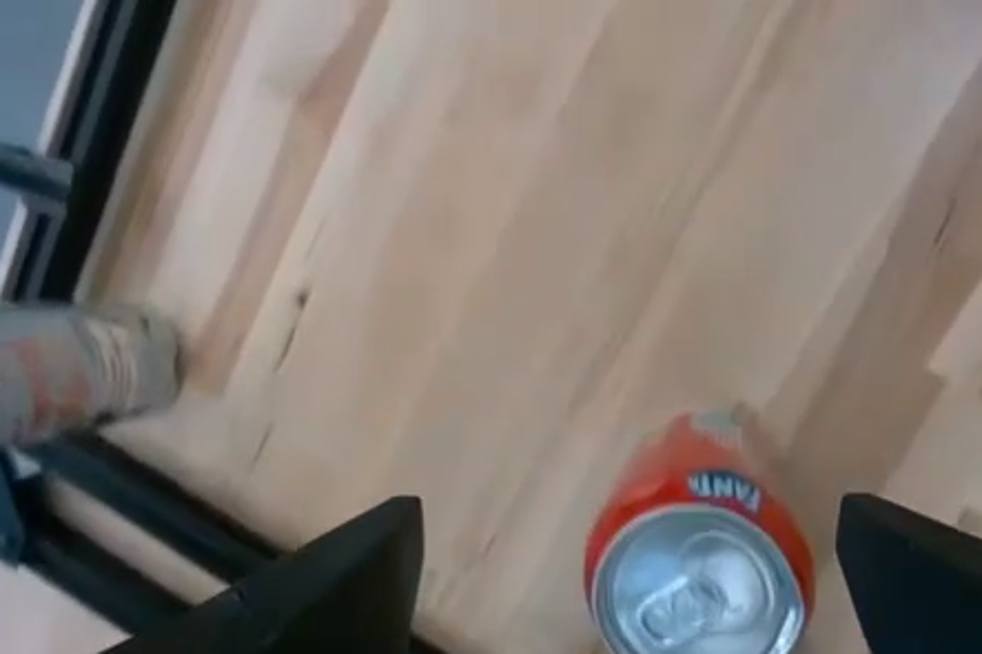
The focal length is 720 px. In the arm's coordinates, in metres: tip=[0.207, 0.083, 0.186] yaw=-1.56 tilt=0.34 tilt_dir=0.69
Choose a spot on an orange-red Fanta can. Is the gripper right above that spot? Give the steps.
Orange-red Fanta can: at (697, 581)
Spot straight below the gripper: (695, 418)
Error right in the image ~ 0.006 m
Error up in the image ~ -0.033 m
Image right, in the arm's axes = (cos(yaw), sin(yaw)) = (cos(-1.56), sin(-1.56)) = (0.011, -1.000)
Image up, in the arm's axes = (-sin(yaw), cos(yaw)) = (1.000, 0.011)
Move = error right * image right + error up * image up = 0.006 * (0.011, -1.000) + (-0.033) * (1.000, 0.011) = (-0.033, -0.006) m
Goal = tip + move = (0.207, 0.083) + (-0.033, -0.006) = (0.174, 0.077) m
Length of the move = sqrt((-0.033)**2 + (-0.006)**2) = 0.034 m
Lined up (within 0.02 m)? 0.034 >= 0.02, so no
